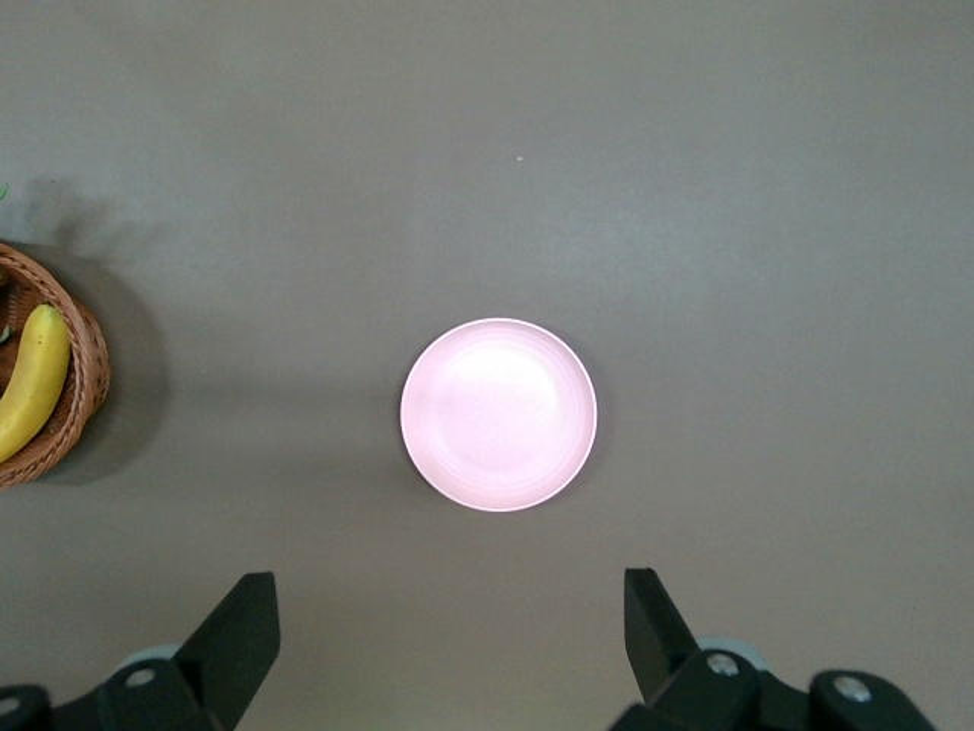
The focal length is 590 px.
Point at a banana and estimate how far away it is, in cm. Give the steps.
Location: (32, 395)
Edges: (10, 456), (58, 313)
Size in the image = sqrt((58 - 10)^2 + (456 - 313)^2) = 151 px
Actual size: about 15.4 cm
Depth = focal length * actual size / size in the image = 590 * 15.4 / 151 = 60.2 cm
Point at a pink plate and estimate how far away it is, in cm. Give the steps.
Location: (498, 396)
Edges: (430, 482), (567, 346)
Size in the image = sqrt((567 - 430)^2 + (482 - 346)^2) = 193 px
Actual size: about 19.8 cm
Depth = focal length * actual size / size in the image = 590 * 19.8 / 193 = 60.5 cm
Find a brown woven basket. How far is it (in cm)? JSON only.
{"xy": [32, 285], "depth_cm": 59.0}
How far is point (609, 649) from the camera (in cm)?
63.4
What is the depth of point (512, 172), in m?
0.585
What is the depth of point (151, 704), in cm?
9.6
